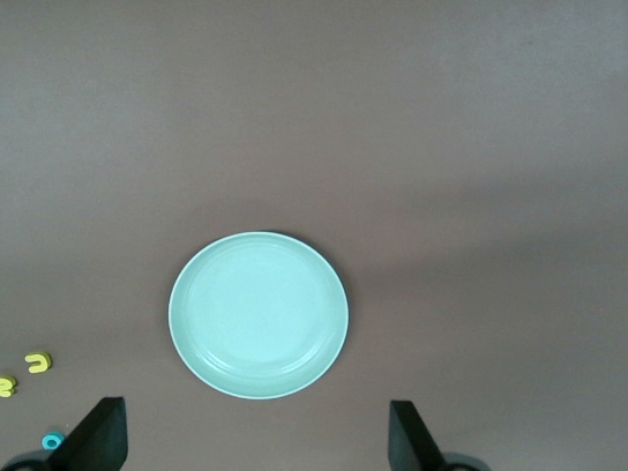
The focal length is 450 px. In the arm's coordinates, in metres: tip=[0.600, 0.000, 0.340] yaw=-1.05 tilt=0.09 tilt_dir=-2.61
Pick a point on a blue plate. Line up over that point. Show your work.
Blue plate: pixel (259, 306)
Going straight down, the gripper lands at: (277, 241)
Offset right in the image ≈ -0.023 m
Offset up in the image ≈ -0.078 m
Image right, in the arm's axes = (cos(yaw), sin(yaw)) = (cos(-1.05), sin(-1.05)) = (0.498, -0.867)
Image up, in the arm's axes = (-sin(yaw), cos(yaw)) = (0.867, 0.498)
Move = offset right * image right + offset up * image up = -0.023 * (0.498, -0.867) + (-0.078) * (0.867, 0.498) = (-0.079, -0.019) m
New position = tip + move = (0.600, 0.000) + (-0.079, -0.019) = (0.521, -0.019) m
Distance to move = sqrt((-0.079)^2 + (-0.019)^2) = 0.081 m
Lined up to begin with (within 0.02 m)? 0.081 >= 0.02, so no
